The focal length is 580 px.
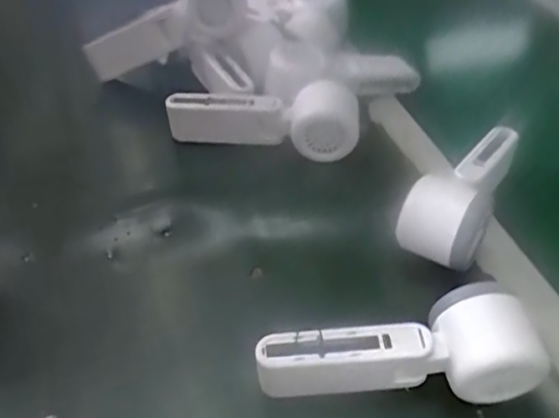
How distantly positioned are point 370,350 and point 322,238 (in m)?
0.130

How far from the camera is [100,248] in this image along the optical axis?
445mm

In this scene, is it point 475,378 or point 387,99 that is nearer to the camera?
point 475,378

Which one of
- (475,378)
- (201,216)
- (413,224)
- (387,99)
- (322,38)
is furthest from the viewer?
(322,38)

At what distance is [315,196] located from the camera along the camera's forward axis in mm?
503

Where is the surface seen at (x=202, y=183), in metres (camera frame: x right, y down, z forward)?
(-0.066, -0.022, 0.498)

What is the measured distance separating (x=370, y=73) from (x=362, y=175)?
113 millimetres

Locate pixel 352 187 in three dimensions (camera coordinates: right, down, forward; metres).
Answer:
(0.063, -0.018, 0.504)

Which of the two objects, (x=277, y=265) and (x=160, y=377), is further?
(x=277, y=265)

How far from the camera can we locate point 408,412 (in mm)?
357

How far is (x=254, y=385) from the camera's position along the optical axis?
0.365 m

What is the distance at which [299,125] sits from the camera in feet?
1.622

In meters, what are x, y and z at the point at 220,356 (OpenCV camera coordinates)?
(-0.038, 0.095, 0.376)

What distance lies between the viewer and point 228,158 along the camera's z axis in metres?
0.517

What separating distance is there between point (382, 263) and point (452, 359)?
108 mm

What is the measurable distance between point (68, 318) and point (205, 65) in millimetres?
317

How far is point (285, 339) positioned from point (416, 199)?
0.145 meters

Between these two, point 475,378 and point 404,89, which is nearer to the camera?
point 475,378

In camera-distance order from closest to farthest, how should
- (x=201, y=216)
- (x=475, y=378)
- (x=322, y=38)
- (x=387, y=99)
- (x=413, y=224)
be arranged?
(x=475, y=378) → (x=413, y=224) → (x=201, y=216) → (x=387, y=99) → (x=322, y=38)

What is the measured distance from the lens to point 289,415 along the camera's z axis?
354 millimetres

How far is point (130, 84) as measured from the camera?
617 millimetres

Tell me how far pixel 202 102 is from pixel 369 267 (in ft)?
0.672

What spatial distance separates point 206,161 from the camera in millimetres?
518
